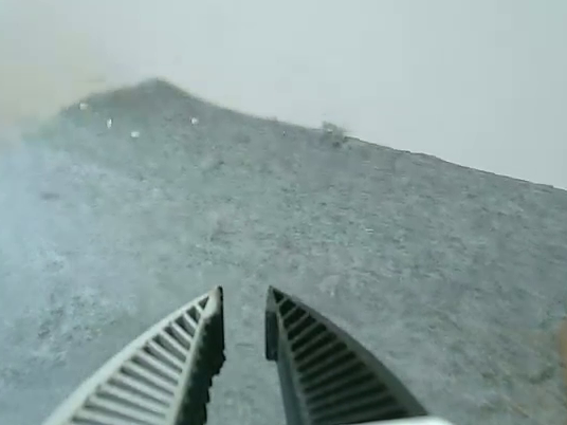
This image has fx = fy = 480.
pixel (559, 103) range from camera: 16.5 in
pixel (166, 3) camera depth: 21.3 in
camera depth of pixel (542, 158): 17.6 in
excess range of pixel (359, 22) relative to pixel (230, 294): 5.3 in
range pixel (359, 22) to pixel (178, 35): 8.7 in
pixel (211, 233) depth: 14.9 in
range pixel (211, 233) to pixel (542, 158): 12.3 in
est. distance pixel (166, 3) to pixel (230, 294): 14.9 in
